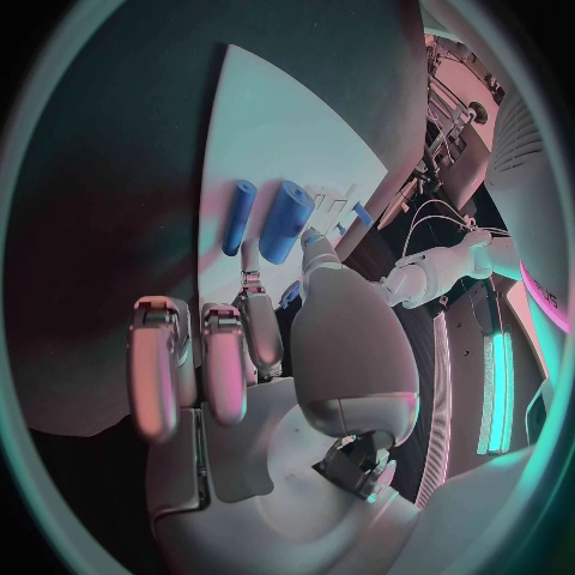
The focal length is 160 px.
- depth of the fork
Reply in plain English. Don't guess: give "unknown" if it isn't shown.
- unknown
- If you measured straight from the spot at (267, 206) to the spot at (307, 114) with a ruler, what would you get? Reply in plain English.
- Roughly 7 centimetres in a straight line.
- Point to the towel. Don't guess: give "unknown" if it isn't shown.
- unknown
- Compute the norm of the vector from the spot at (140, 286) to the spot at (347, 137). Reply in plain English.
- They're about 22 centimetres apart.
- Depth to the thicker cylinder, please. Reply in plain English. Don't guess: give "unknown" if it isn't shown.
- Around 13 centimetres.
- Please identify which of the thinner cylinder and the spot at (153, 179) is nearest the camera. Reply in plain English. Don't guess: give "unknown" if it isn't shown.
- The spot at (153, 179) is in front.
